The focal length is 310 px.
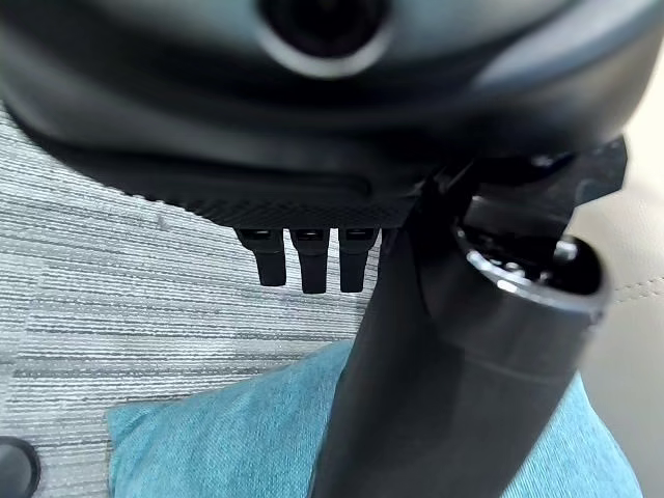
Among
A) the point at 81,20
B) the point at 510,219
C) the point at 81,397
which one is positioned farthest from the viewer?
the point at 81,397

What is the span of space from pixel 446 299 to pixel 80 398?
0.598 meters

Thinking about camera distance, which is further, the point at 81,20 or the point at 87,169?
the point at 87,169

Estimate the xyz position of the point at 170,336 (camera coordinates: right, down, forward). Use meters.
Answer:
(-0.296, 0.127, 0.528)

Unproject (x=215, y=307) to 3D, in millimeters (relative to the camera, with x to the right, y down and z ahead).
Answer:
(-240, 85, 572)

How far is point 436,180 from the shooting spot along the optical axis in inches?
2.42

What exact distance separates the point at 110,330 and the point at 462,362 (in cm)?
59.1

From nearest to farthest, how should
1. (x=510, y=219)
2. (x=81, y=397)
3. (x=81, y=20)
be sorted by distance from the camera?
(x=81, y=20) → (x=510, y=219) → (x=81, y=397)

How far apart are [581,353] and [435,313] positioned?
0.103 ft

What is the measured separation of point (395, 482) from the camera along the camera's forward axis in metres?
0.089

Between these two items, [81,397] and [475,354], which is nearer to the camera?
[475,354]

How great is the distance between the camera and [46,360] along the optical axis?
45.1 cm

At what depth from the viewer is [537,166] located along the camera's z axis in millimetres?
60

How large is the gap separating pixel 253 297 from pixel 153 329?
0.171 m

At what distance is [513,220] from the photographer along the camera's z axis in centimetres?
6.4

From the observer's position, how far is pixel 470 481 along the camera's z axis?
82 mm

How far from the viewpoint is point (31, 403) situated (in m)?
0.430

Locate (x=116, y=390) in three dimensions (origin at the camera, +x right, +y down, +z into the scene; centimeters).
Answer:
(-34.9, 19.6, 47.6)

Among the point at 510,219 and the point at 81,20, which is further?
the point at 510,219

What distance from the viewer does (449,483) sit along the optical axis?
0.275ft

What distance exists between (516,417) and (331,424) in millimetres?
58

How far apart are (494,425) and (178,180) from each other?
88 millimetres

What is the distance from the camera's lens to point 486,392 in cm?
6.8
